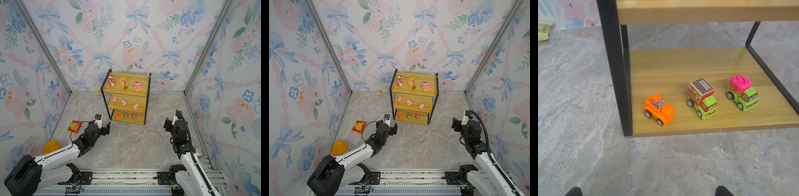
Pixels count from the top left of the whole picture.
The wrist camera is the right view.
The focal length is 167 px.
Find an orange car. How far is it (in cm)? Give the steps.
Position in the image: (658, 109)
Opposite edges: (646, 99), (669, 121)
Apparent size = √((669 - 646)² + (121 - 99)²) = 32 px
Real size ≈ 4.6 cm
Depth = focal length × real size / apparent size = 167 × 4.6 / 32 = 24.0 cm
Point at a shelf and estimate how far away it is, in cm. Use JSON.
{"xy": [672, 63], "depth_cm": 34.7}
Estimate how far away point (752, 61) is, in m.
0.359
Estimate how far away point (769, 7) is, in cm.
12.4
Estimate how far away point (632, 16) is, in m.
0.118
